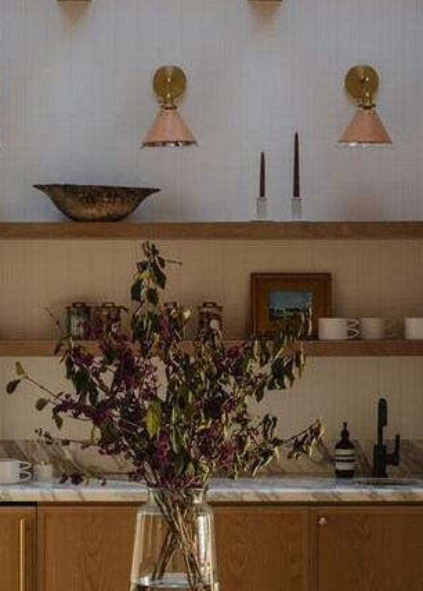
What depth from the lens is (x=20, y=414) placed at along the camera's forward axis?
546cm

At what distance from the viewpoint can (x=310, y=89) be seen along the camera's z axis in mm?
5603

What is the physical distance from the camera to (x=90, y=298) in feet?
18.0

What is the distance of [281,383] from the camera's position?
2910 millimetres

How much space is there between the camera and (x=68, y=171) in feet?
18.2

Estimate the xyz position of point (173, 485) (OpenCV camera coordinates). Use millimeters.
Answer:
(-78, 393, 2879)

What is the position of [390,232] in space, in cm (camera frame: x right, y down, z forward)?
(67, -24, 534)

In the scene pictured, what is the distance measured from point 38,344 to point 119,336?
7.88 ft

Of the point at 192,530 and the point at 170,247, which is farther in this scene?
the point at 170,247

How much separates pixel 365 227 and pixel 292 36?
86cm

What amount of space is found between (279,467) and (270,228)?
0.94 meters

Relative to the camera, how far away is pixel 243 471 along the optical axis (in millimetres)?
2891

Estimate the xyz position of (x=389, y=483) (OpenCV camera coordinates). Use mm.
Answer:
(652, 692, 5130)

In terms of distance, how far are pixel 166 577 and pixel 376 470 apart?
2.51 m

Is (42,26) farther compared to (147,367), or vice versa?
(42,26)

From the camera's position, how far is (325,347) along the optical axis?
17.3ft

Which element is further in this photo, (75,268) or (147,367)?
(75,268)

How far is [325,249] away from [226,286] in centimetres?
42

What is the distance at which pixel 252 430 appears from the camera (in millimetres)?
2888

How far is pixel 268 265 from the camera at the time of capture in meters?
5.53

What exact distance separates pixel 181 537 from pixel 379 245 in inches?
113
